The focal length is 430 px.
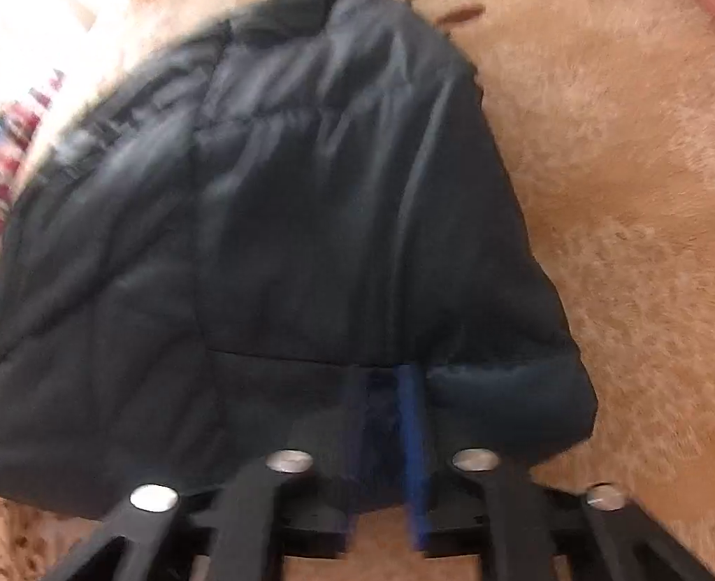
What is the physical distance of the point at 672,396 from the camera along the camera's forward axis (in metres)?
0.117

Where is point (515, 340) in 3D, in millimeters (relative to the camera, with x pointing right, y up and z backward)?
(43, -14, -112)

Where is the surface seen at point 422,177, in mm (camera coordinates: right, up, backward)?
(19, 33, -124)

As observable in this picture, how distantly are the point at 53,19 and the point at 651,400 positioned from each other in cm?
363.3

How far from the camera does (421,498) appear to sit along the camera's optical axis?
7.2 cm

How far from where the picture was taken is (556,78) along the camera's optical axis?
0.178m

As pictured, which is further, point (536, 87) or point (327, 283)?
point (536, 87)

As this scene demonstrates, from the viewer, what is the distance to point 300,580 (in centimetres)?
15.4

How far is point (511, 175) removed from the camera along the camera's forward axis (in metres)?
0.174

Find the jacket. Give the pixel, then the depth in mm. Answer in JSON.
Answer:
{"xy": [271, 234], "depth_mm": 142}

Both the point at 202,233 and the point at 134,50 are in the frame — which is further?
the point at 134,50

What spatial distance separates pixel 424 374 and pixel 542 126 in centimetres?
13.0

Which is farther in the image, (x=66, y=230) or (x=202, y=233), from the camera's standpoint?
(x=66, y=230)

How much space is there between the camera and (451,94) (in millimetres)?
131

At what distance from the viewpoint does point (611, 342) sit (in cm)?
13.4

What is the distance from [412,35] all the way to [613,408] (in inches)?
6.42

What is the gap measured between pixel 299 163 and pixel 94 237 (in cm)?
10.5

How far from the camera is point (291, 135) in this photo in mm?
151
